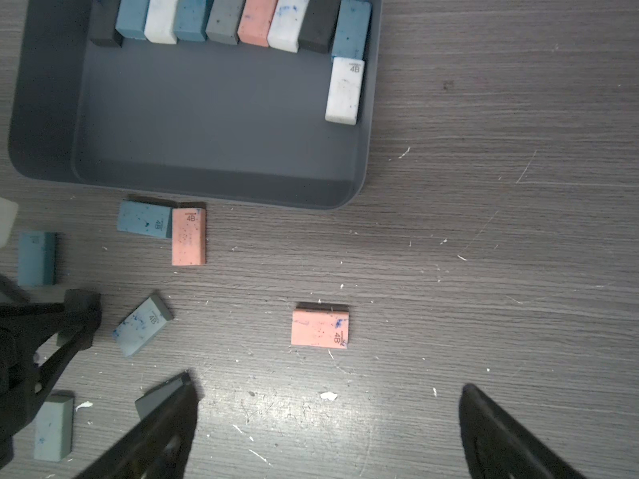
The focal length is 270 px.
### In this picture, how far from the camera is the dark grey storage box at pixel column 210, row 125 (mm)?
232 mm from the camera.

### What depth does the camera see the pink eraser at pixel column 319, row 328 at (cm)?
Its depth is about 20.8 cm.

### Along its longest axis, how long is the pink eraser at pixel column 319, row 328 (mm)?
I make the pink eraser at pixel column 319, row 328 about 44 mm.

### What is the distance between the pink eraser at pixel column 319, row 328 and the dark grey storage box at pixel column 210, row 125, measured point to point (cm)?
Straight line: 18.3 cm.

